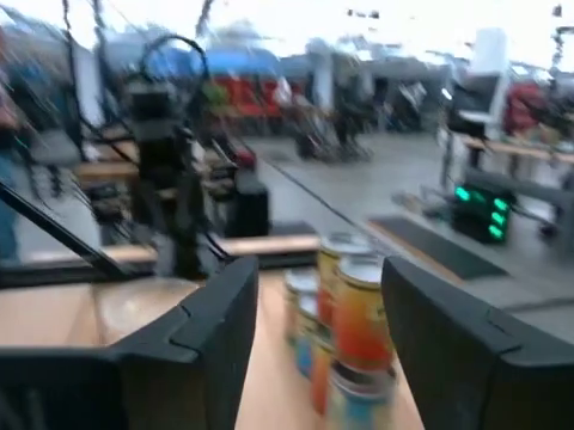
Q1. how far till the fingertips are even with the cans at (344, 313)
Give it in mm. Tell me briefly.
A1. The gripper's remaining advance to be level with the cans at (344, 313) is 215 mm.

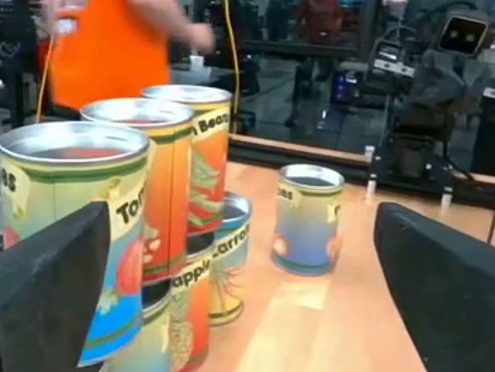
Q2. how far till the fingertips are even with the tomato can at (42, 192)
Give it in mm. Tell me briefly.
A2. The gripper's remaining advance to be level with the tomato can at (42, 192) is 68 mm.

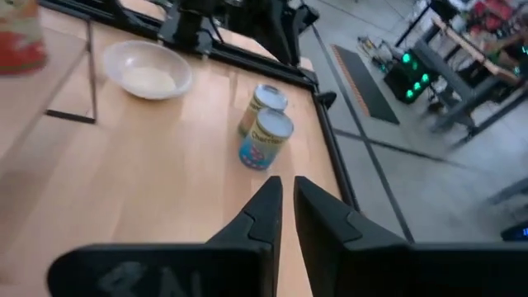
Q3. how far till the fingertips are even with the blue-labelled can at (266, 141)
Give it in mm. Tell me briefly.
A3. The gripper's remaining advance to be level with the blue-labelled can at (266, 141) is 329 mm.

